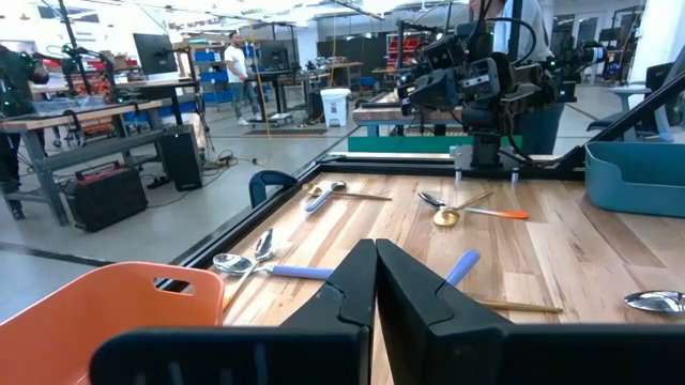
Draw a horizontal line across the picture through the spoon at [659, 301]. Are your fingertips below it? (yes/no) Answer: No
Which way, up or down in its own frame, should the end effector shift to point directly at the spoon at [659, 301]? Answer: Down
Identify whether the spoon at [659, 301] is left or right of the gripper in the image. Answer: Right
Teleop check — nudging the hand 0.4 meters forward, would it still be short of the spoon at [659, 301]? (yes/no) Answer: No
